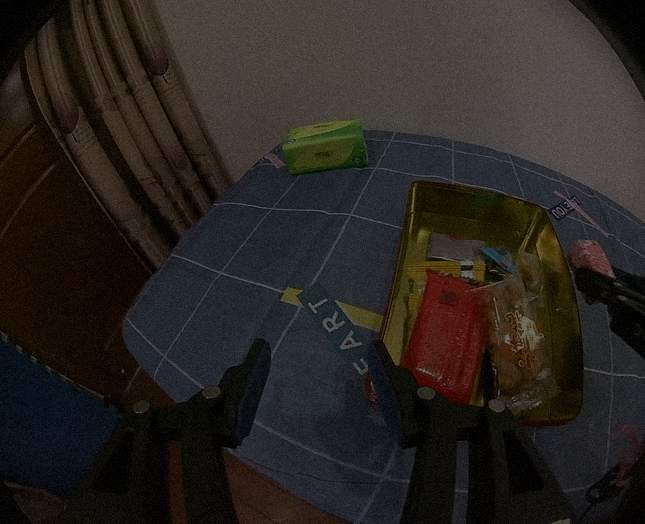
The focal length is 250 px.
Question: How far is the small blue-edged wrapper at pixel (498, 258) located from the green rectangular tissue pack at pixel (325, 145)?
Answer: 29.8cm

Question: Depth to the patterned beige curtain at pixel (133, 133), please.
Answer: 47.8cm

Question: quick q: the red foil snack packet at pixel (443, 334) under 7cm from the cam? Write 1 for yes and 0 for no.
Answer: 0

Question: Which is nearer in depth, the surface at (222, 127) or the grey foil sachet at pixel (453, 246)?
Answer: the grey foil sachet at pixel (453, 246)

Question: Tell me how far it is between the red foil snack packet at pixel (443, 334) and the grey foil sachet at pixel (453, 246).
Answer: 10.3cm

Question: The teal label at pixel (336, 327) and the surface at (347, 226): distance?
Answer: 13.3cm

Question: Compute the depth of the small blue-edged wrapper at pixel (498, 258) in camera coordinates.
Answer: 19.1cm

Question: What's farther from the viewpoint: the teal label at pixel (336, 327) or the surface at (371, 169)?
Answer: the surface at (371, 169)

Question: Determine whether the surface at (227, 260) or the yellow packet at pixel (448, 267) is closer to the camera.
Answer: the yellow packet at pixel (448, 267)

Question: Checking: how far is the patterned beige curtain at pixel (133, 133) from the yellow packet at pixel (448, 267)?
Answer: 82.1cm

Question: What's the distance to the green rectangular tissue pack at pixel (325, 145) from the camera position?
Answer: 35.5cm

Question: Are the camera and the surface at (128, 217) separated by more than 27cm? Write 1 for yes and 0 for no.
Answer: 1

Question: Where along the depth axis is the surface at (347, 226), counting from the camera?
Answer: 29.6cm

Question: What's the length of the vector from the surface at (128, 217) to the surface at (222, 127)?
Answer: 40.8cm

